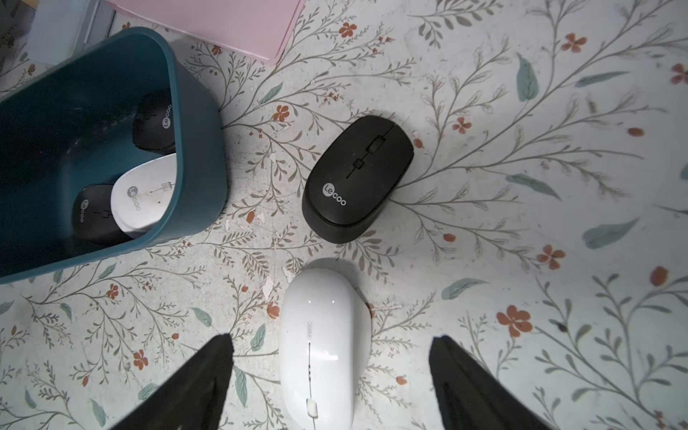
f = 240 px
Please give the horizontal and the vertical move that line up the jaws with the white mouse located at <144, 189>. Report lengths in inches. A rough figure will do. Return JSON. Use signs: + is right and up.
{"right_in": -6, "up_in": 0}

Check whether the black mouse located at <357, 173> sits less than 2 inches away from the jaw tips. Return JSON.
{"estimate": false}

How far forward along the gripper's axis does the white mouse located at <144, 189> sit relative to the gripper's fingertips? Report lengths in inches. A rough figure will do. Return JSON.
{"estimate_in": 5}

